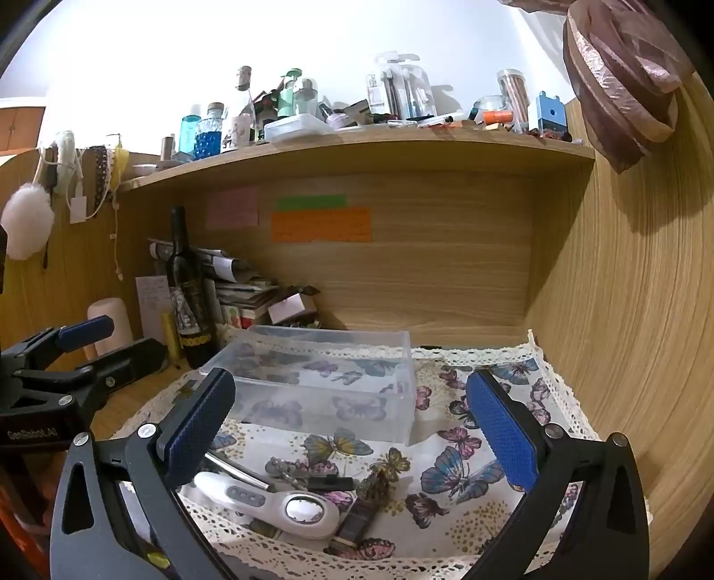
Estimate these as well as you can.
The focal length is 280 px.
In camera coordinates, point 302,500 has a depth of 7.1 inches.
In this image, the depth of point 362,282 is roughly 21.4 inches.
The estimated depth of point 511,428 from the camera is 2.7 inches.
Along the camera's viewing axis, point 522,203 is 16.9 inches out.
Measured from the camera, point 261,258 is 22.7 inches away.
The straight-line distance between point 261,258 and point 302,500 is 19.4 inches.
